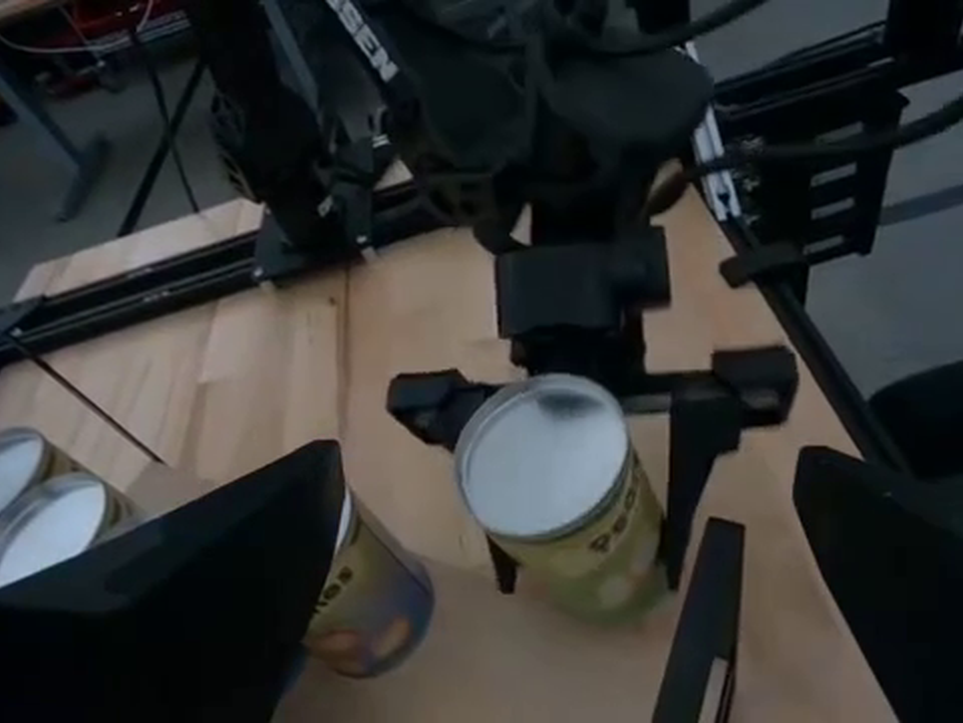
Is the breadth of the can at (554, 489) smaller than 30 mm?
No

